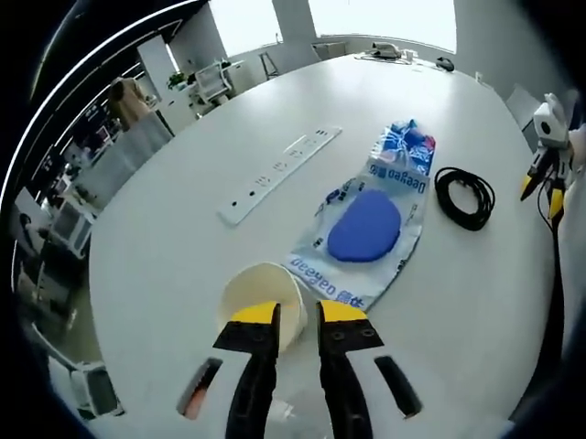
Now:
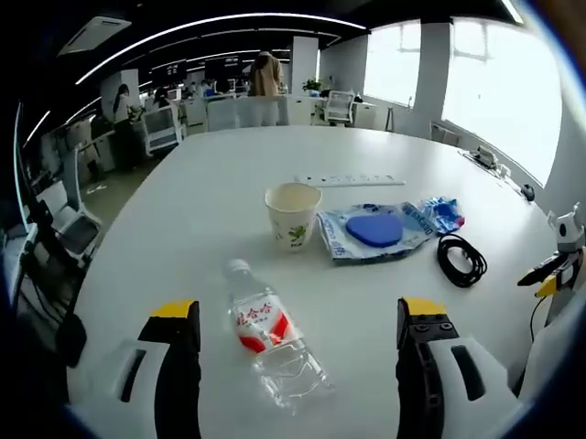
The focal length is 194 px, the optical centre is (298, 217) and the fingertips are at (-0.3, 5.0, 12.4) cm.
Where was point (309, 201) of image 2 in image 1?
[277, 285]
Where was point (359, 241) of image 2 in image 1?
[362, 264]
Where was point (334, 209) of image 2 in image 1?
[300, 239]
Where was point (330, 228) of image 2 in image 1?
[318, 279]
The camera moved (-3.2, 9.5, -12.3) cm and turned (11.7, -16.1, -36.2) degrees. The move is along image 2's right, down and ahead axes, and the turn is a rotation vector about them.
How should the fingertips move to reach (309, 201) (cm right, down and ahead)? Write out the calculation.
Same point in image 1: (277, 285)
Lens distortion: small
With the camera's turn undone = (277, 285) rotated by (-11.7, 16.1, 36.2) degrees = (277, 318)
Shift in y = 318 - 201 = 117 px
Pixels from centre = 318 - 217 = 101 px
Depth = (focal length * move down - pixels from centre * move ahead) / shift = (194 * 9.5 - 101 * (-12.3)) / 117 = (1843 - (-1242.3)) / 117 = 3085.3 / 117 = 26.4 cm
Right of the camera = (x - centre x) * depth / focal length = (309 - 298) * 26.4 / 194 = 1.5 cm
Down from the camera = (y - centre y) * depth / focal length = (201 - 217) * 26.4 / 194 = -2.2 cm
From the fingertips = (right, down, depth) - fingertips = (1.5, -2.2, 26.4) - (-0.3, 5.0, 12.4) = (1.8, -7.2, 14.0) cm
Would the fingertips close on that exact spot? no
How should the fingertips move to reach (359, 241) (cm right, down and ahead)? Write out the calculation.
Same point in image 1: (362, 264)
Lens distortion: small
With the camera's turn undone = (362, 264) rotated by (-11.7, 16.1, 36.2) degrees = (370, 371)
Shift in y = 371 - 241 = 130 px
Pixels from centre = 371 - 217 = 154 px
Depth = (focal length * move down - pixels from centre * move ahead) / shift = (194 * 9.5 - 154 * (-12.3)) / 130 = (1843 - (-1894.2)) / 130 = 3737.2 / 130 = 28.7 cm
Right of the camera ≈ 9.4 cm
Down from the camera ≈ 3.8 cm
From the fingertips = (right, down, depth) - fingertips = (9.4, 3.8, 28.7) - (-0.3, 5.0, 12.4) = (9.7, -1.2, 16.3) cm
Would the fingertips close on that exact spot? no
